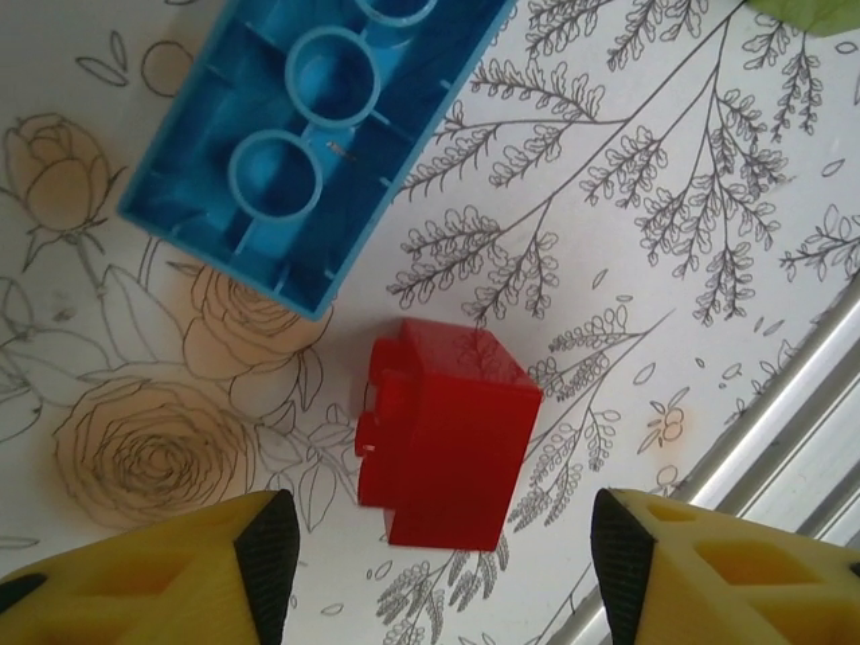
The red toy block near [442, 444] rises 3 cm from the table.
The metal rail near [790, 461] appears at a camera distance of 14 cm.
